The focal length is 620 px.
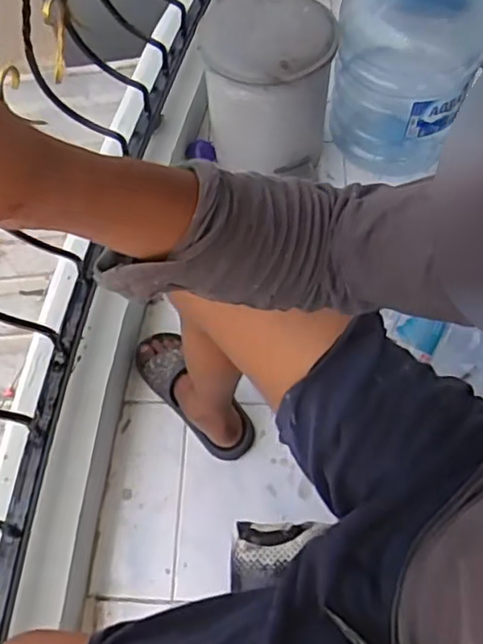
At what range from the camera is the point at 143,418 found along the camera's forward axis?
110.1 cm

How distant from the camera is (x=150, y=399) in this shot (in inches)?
43.84

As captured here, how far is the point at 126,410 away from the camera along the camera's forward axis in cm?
109.6

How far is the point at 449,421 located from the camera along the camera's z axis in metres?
0.59

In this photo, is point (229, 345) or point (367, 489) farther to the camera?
point (229, 345)

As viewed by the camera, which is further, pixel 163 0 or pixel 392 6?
pixel 163 0

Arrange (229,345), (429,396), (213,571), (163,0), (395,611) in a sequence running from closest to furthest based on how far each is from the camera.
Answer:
(395,611) < (429,396) < (229,345) < (213,571) < (163,0)

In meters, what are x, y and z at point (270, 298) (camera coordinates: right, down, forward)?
(0.019, -0.018, 0.427)

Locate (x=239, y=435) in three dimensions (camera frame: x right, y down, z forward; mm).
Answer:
(-5, 178, 1041)

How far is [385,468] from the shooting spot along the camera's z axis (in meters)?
0.57

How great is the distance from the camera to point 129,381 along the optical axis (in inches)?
43.79

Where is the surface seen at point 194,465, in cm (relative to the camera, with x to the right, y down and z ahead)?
(-7.9, 23.1, 106.0)

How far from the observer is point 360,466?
0.58 meters

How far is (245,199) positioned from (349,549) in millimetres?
347

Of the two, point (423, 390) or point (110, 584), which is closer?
point (423, 390)

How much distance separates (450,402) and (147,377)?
0.63 meters

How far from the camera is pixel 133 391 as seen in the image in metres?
1.11

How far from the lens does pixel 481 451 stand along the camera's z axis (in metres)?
0.57

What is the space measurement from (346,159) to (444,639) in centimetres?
100.9

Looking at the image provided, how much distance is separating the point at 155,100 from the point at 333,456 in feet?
3.23

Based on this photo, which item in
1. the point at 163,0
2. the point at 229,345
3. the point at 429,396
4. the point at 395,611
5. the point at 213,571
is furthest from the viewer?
the point at 163,0

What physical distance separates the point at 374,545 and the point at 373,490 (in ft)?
0.14

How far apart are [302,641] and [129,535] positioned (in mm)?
520
